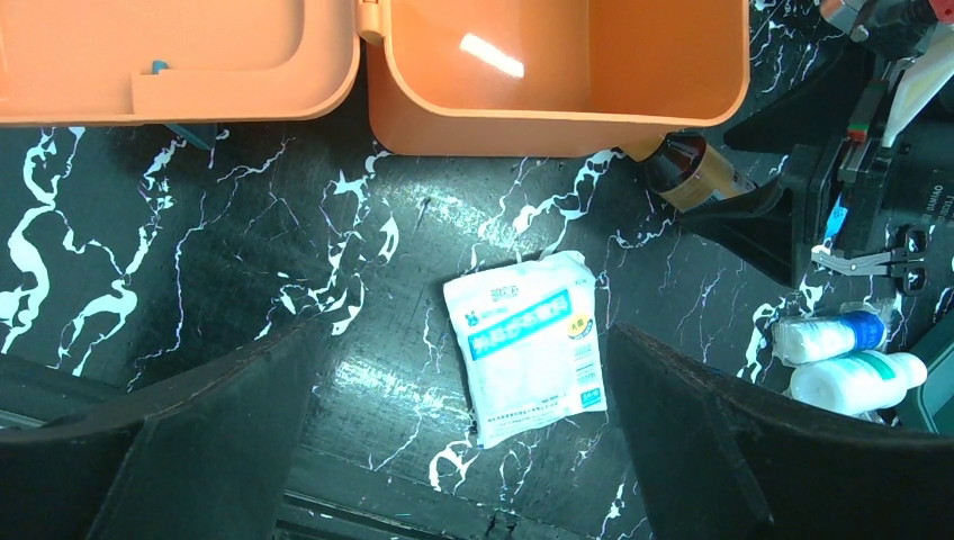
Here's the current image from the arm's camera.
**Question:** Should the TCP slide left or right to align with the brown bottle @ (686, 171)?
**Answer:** right

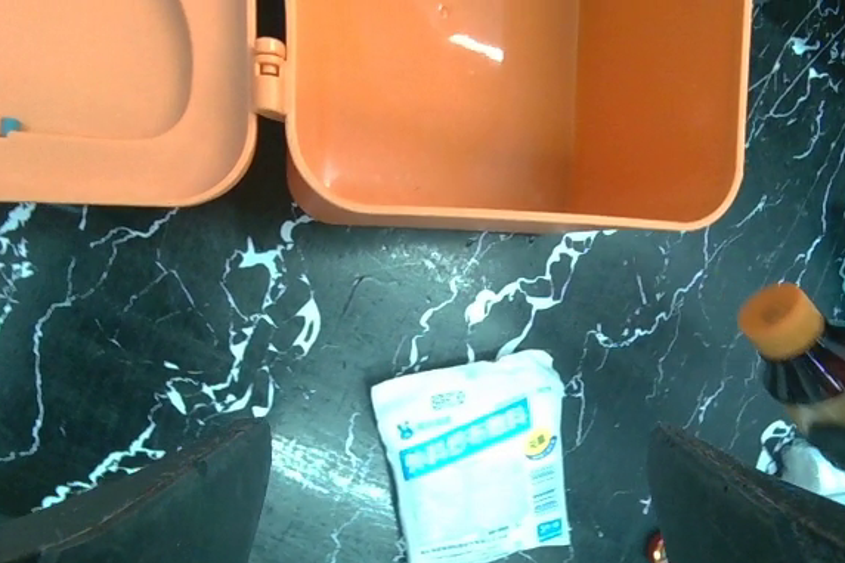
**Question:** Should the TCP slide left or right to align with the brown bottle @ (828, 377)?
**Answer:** right

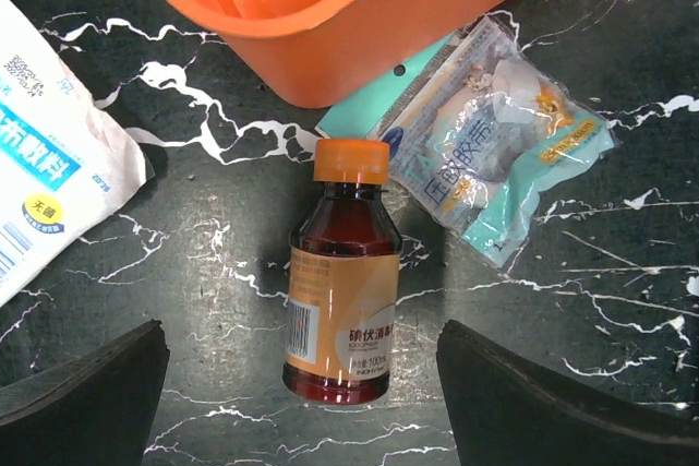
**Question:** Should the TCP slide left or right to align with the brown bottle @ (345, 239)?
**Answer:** right

